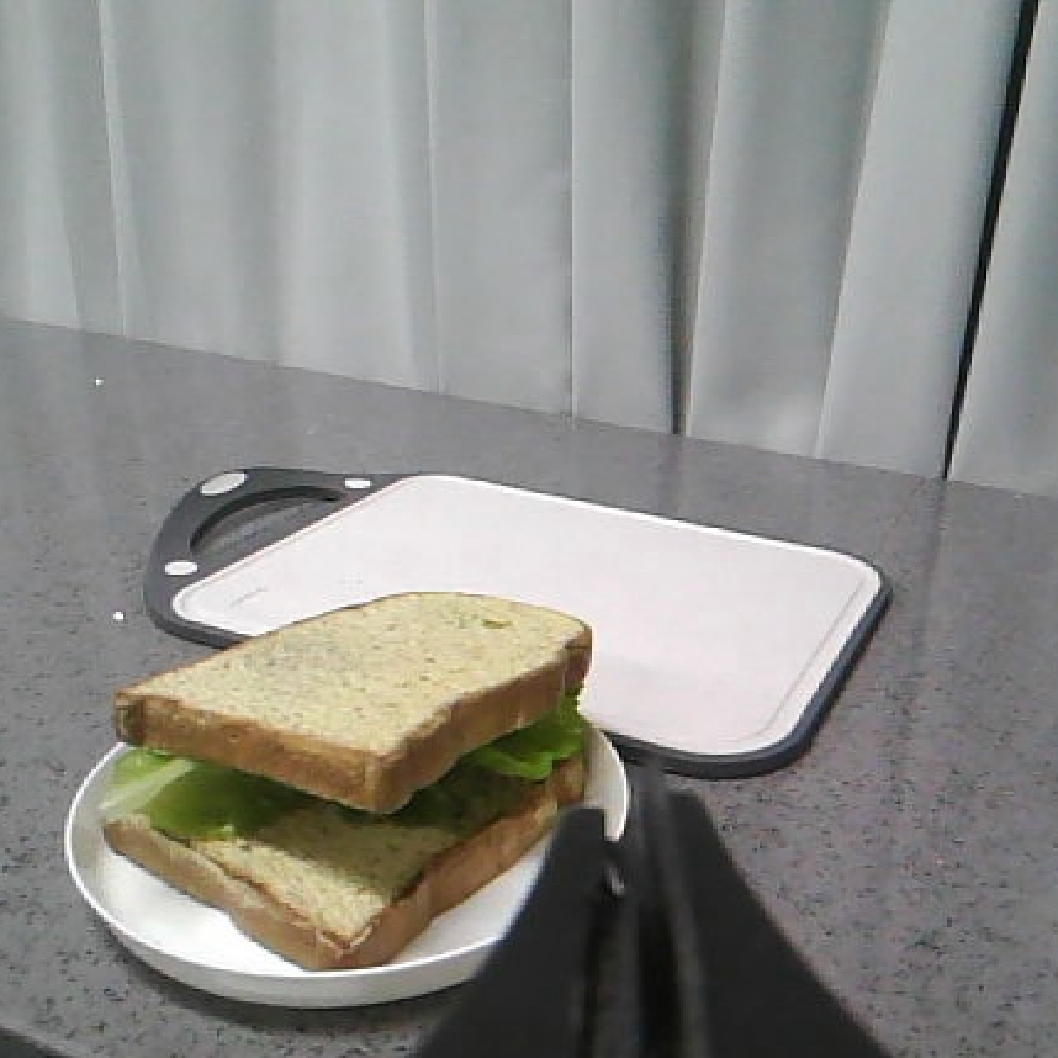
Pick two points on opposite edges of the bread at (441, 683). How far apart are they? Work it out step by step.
Actual span ~ 13.7 cm
Edges: (210, 761), (591, 634)
Apparent span = sqrt((591 - 210)**2 + (761 - 634)**2) = 402 px
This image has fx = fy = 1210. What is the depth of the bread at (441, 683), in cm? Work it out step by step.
Distance = focal length * actual span / apparent span = 1210 * 13.7 / 402 = 41.2 cm
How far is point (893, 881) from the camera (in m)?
0.417
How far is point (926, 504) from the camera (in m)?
0.775
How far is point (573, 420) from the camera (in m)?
0.908
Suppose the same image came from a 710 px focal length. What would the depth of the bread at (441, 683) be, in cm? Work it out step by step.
Distance = focal length * actual span / apparent span = 710 * 13.7 / 402 = 24.2 cm
